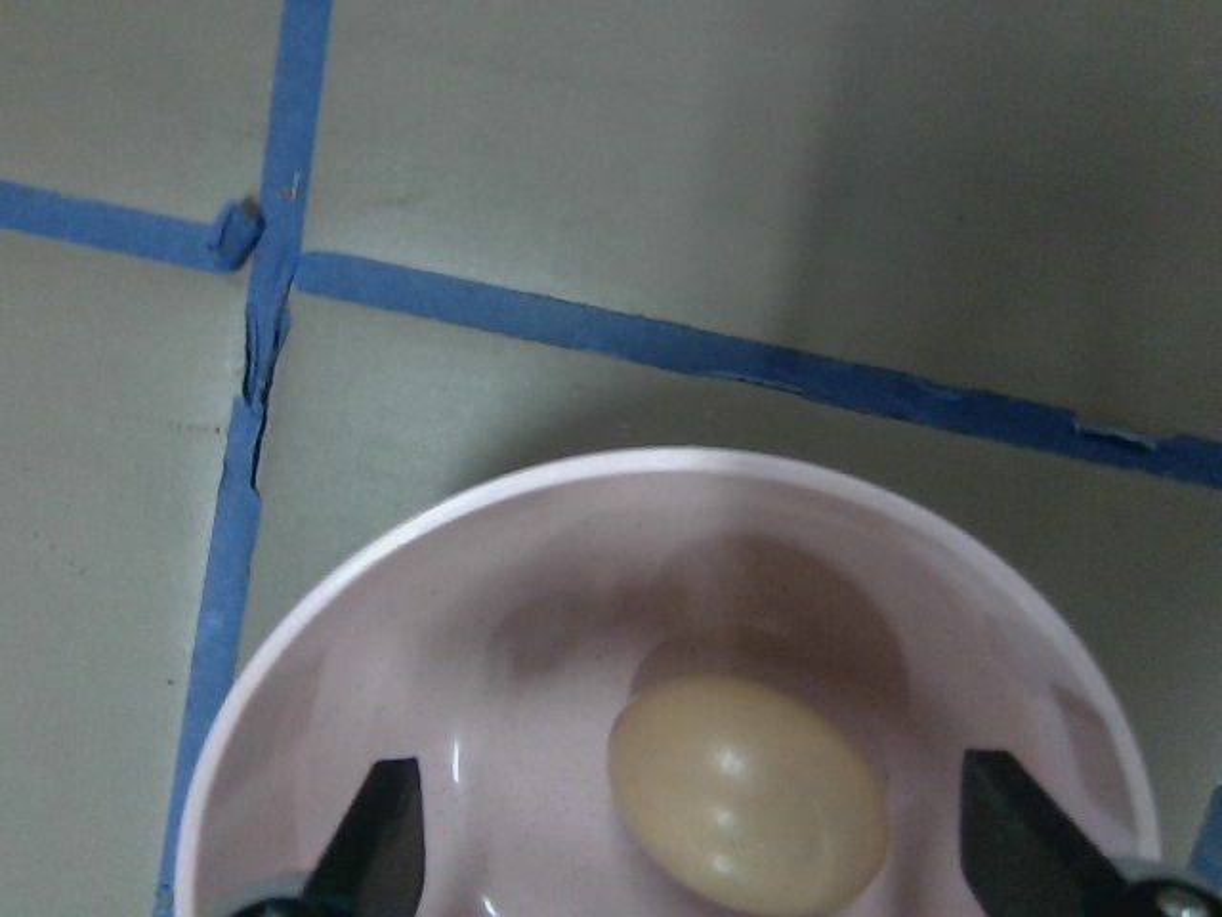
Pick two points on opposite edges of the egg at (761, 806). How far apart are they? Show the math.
Physical size ≈ 5.8 cm
Edge pixels: (625, 711), (870, 883)
Size in pixels = √((870 - 625)² + (883 - 711)²) = 299 px
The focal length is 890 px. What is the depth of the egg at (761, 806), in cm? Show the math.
Depth = focal length × physical size / size in pixels = 890 × 5.8 / 299 = 17.3 cm
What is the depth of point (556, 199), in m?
0.185
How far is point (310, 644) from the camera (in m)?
0.135
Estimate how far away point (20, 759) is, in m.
0.207
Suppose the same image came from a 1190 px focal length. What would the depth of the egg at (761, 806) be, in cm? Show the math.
Depth = focal length × physical size / size in pixels = 1190 × 5.8 / 299 = 23.1 cm
